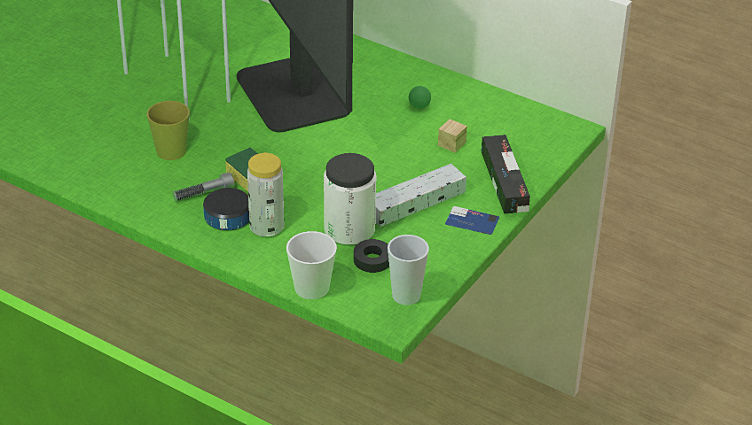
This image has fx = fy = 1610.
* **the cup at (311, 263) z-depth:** 261 centimetres.
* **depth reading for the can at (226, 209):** 280 centimetres.
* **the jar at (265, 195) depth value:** 273 centimetres.
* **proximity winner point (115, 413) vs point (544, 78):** Point (115, 413).
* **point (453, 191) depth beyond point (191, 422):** 50 centimetres.
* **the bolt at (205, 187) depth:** 286 centimetres.
